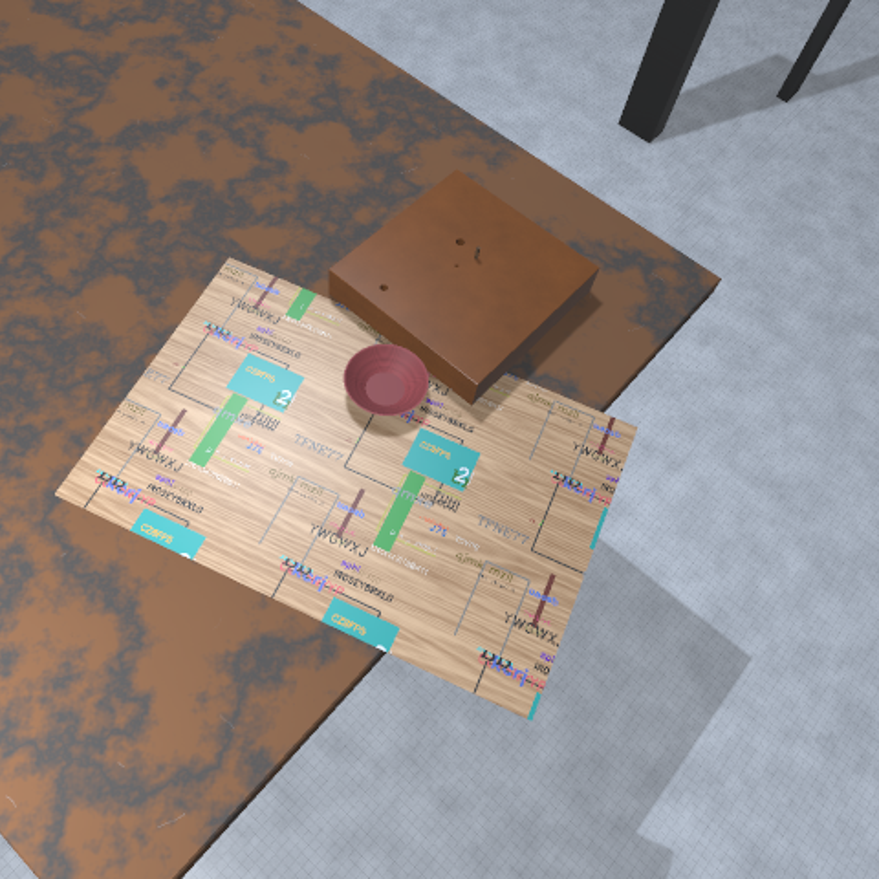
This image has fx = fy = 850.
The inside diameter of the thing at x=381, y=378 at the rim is 0.08 metres.
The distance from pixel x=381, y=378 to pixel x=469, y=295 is 0.13 metres.
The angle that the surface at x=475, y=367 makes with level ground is 1 degree.
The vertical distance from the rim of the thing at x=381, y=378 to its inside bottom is 0.02 metres.
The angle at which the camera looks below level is 60 degrees.
